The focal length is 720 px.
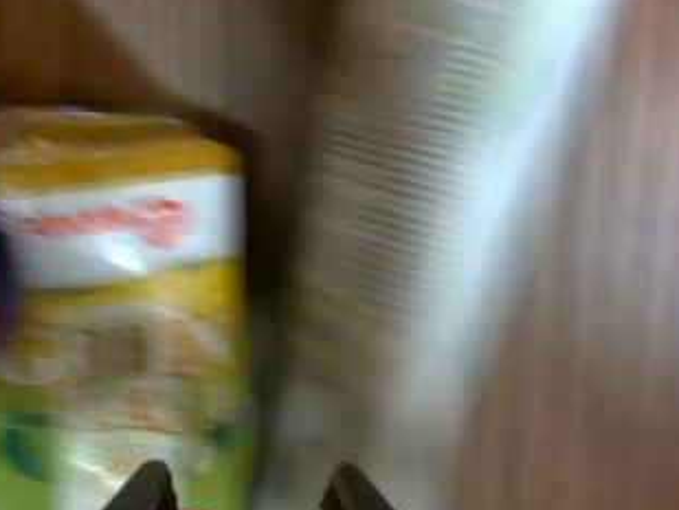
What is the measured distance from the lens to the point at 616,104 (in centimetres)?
18.4

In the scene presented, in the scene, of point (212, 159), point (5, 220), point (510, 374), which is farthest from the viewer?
point (510, 374)

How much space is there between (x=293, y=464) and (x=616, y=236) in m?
0.10

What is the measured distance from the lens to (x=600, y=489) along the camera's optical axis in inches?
8.17

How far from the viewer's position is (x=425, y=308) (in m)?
0.19

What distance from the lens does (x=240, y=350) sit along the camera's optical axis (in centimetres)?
15.5

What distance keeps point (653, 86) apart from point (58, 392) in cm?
15.7

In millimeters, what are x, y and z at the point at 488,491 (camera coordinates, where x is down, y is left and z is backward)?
(65, -40, -203)

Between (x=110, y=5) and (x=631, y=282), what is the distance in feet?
0.49

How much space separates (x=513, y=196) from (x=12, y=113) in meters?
0.12

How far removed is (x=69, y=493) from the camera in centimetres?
14.5

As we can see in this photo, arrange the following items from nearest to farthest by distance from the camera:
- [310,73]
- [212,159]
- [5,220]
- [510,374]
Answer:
1. [5,220]
2. [212,159]
3. [310,73]
4. [510,374]

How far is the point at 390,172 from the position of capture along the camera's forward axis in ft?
0.59

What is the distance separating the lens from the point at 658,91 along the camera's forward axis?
0.18 metres

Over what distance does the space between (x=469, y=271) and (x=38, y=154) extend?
10.9 cm

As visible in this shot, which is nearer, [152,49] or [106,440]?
[106,440]

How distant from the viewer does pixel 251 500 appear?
0.19m

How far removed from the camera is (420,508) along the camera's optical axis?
0.20m

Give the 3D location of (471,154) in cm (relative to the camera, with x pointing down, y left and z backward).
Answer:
(-2.5, -3.2, -18.1)

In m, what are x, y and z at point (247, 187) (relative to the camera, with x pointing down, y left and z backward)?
(-0.017, 0.023, -0.175)

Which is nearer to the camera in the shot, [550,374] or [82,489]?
[82,489]

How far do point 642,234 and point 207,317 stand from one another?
0.379ft
